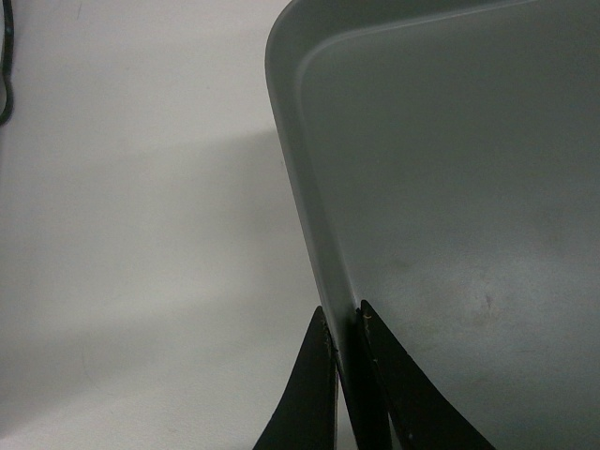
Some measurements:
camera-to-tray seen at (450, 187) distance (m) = 0.116
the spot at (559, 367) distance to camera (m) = 0.099
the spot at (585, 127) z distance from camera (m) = 0.123
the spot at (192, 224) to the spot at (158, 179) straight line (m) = 0.034
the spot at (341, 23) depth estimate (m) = 0.136
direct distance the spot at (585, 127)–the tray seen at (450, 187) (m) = 0.052
